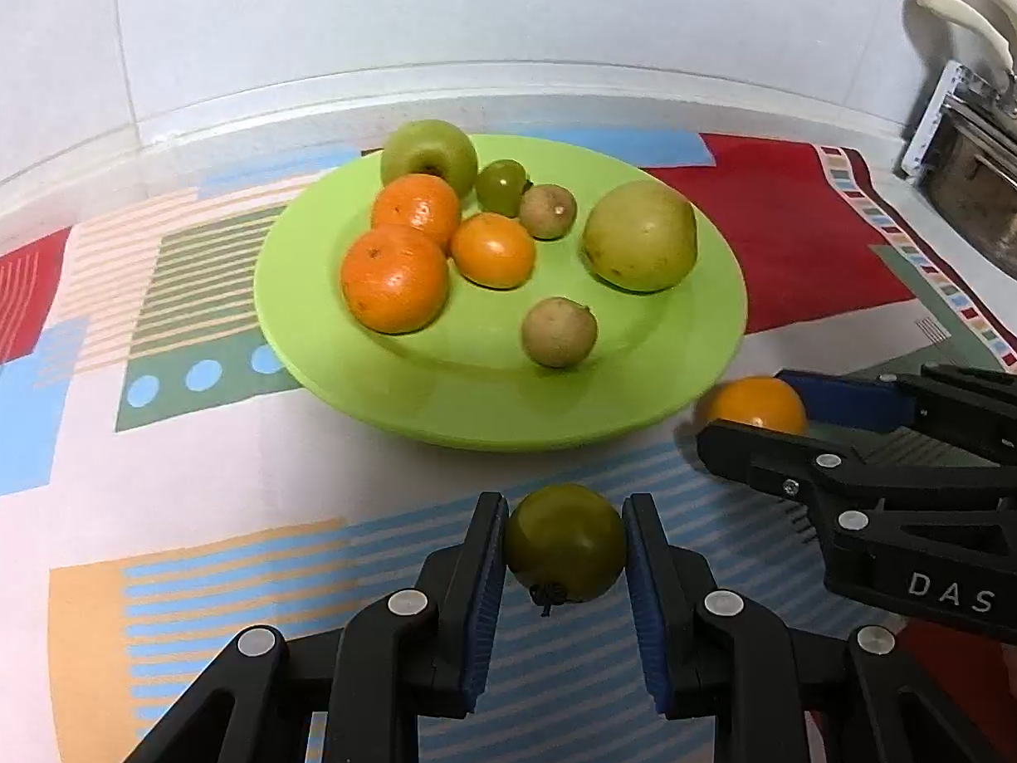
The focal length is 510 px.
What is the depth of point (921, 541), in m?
0.080
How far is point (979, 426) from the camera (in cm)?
12.7
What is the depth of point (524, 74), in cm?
29.1
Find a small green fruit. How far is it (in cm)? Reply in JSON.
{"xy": [567, 541], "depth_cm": 10.3}
